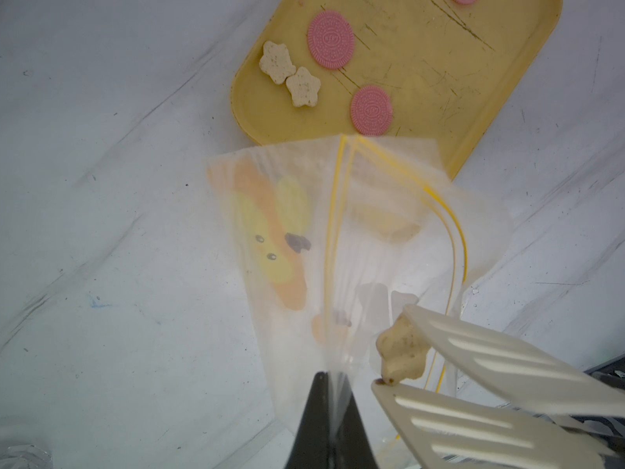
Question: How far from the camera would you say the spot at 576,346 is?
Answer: About 37.2 cm

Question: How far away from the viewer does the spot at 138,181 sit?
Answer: About 22.7 cm

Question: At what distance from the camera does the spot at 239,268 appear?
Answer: About 25.7 cm

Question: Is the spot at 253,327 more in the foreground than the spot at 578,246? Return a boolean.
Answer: True

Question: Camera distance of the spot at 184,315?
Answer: About 25.6 cm

